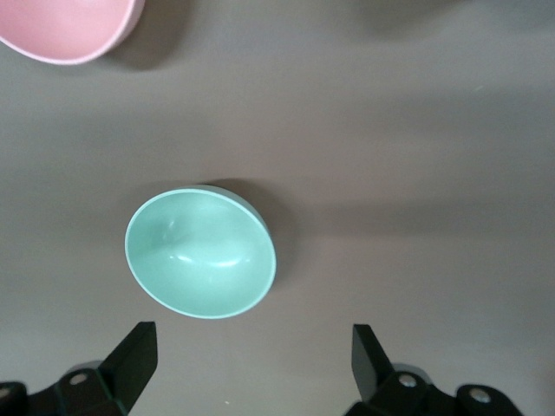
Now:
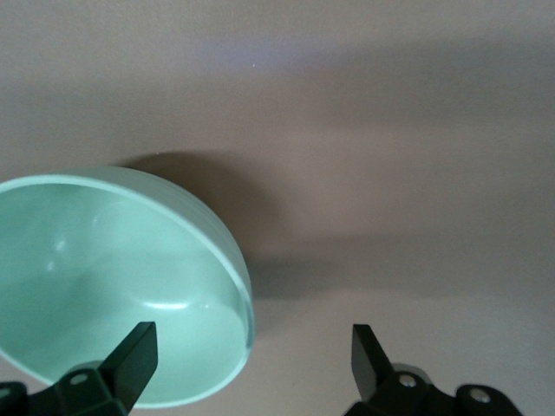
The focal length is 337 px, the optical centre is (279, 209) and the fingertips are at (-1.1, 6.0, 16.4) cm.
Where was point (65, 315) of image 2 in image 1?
[169, 265]
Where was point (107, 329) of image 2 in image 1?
[189, 275]
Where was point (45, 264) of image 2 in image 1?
[162, 235]
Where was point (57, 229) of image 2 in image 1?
[171, 215]
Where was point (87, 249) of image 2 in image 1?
[184, 224]
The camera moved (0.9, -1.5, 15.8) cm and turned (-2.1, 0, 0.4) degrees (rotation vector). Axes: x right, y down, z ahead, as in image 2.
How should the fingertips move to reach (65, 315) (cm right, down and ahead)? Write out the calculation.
Same point in image 1: (169, 265)
Lens distortion: small
With the camera's turn undone = (169, 265) rotated by (2.1, 0, -0.4) degrees = (170, 253)
Shift in x = 170 - 65 = 105 px
Pixels from centre = 170 - 279 = -109 px
Depth = (focal length * move right - pixels from centre * move ahead) / shift = (337 * 0.9 - (-109) * 15.8) / 105 = (303.3 - (-1722.2)) / 105 = 2025.5 / 105 = 19.3 cm
Right of the camera ≈ -12.5 cm
Down from the camera ≈ 6.2 cm
From the fingertips = (right, down, depth) - fingertips = (-12.5, 6.2, 19.3) - (-1.1, 6.0, 16.4) = (-11.4, 0.2, 2.9) cm
Between the fingers? no
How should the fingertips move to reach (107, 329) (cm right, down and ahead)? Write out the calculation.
Same point in image 1: (189, 275)
Lens distortion: small
With the camera's turn undone = (189, 275) rotated by (2.1, 0, -0.4) degrees = (190, 263)
Shift in x = 190 - 107 = 83 px
Pixels from centre = 190 - 279 = -89 px
Depth = (focal length * move right - pixels from centre * move ahead) / shift = (337 * 0.9 - (-89) * 15.8) / 83 = (303.3 - (-1406.2)) / 83 = 1709.5 / 83 = 20.6 cm
Right of the camera ≈ -10.7 cm
Down from the camera ≈ 7.5 cm
From the fingertips = (right, down, depth) - fingertips = (-10.7, 7.5, 20.6) - (-1.1, 6.0, 16.4) = (-9.6, 1.5, 4.2) cm
Between the fingers? no
